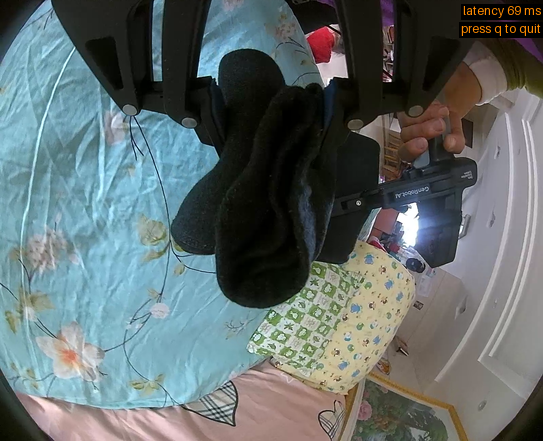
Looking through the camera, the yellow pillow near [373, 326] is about 551 millimetres away.
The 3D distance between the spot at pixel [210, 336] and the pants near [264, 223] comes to 353 millimetres.
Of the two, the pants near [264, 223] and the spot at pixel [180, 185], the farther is the spot at pixel [180, 185].
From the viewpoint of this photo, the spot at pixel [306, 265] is 92 millimetres away.
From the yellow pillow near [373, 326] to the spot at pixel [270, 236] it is 654 millimetres.
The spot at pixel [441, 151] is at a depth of 156 millimetres.
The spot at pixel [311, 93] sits 87 millimetres from the camera.
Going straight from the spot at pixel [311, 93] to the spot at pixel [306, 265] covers 82 millimetres.
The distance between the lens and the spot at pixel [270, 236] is 94 millimetres.
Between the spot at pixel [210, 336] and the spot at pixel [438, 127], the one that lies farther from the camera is the spot at pixel [210, 336].
